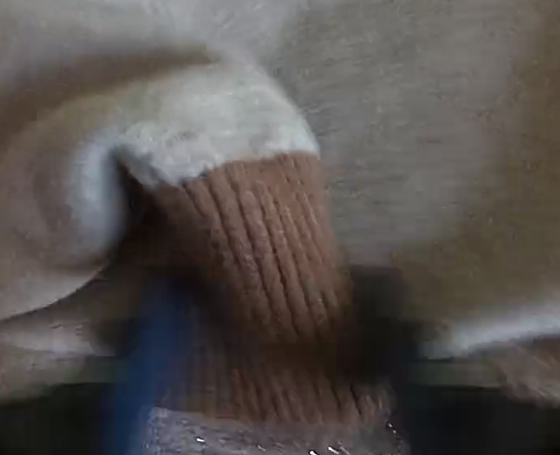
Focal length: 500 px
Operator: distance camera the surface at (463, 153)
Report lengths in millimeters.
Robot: 124mm
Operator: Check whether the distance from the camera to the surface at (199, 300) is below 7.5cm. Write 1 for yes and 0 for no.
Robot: 0
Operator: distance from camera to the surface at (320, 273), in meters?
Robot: 0.105m
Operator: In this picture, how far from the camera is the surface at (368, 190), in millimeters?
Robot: 133mm
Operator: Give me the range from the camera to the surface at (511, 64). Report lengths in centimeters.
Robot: 11.8cm
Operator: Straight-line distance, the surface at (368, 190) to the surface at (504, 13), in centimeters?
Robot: 6.3cm
